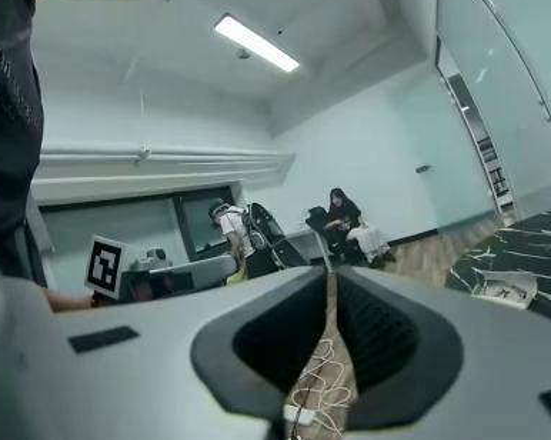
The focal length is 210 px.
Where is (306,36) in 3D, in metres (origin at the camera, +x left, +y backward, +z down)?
(-0.335, -2.437, -2.691)

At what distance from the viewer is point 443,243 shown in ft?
7.56

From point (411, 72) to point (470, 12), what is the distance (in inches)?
79.56

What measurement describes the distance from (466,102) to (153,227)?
180.51 inches

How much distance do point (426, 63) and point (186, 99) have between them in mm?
3631

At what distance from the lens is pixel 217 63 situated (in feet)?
8.50

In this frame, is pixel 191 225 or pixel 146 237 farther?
pixel 191 225

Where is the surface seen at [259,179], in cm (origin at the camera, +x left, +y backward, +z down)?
(29.5, -374.0, -68.9)

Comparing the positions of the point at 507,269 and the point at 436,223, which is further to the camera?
the point at 436,223

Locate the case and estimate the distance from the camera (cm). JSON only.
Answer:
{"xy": [507, 290], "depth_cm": 40.1}

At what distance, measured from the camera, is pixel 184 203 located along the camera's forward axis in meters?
2.99

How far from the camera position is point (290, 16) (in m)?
2.01

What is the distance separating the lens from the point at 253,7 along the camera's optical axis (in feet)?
5.90

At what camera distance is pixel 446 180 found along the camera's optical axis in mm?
2365

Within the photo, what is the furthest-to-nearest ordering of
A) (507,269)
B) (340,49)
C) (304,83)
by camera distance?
1. (304,83)
2. (340,49)
3. (507,269)

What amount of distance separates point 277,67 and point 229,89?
36.22 inches

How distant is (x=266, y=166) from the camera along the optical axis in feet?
12.41

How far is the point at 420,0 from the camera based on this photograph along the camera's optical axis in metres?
1.12
